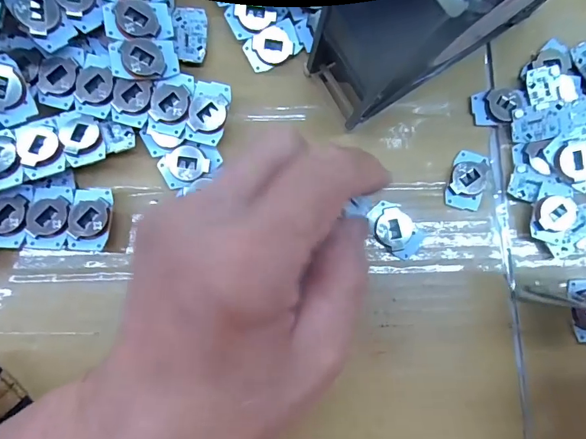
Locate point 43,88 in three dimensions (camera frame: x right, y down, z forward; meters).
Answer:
(-0.117, -0.062, 0.192)

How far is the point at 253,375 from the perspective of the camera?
0.120 m

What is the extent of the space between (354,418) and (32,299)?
0.166m

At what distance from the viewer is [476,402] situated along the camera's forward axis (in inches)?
7.79

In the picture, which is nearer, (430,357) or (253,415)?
(253,415)

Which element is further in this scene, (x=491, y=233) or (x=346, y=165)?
(x=491, y=233)

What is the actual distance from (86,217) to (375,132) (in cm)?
14.7

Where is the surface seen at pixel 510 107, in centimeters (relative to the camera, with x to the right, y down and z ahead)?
(11.1, -5.7, 20.8)

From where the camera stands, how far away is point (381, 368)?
0.648 feet

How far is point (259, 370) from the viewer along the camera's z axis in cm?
12.1

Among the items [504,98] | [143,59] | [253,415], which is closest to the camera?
[253,415]

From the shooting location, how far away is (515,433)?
19.4cm

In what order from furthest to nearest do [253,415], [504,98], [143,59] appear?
[504,98], [143,59], [253,415]

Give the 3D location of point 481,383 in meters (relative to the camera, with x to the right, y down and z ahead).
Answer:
(0.092, 0.080, 0.199)

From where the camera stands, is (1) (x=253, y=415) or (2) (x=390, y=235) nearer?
(1) (x=253, y=415)

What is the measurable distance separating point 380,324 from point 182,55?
16.8 centimetres

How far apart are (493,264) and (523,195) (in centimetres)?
3.8

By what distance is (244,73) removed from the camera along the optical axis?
0.213 meters

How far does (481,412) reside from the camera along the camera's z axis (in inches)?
7.75

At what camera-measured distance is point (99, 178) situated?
205 mm

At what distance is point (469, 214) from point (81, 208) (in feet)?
0.615

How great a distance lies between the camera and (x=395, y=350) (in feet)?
0.656

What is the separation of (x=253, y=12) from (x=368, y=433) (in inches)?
8.38
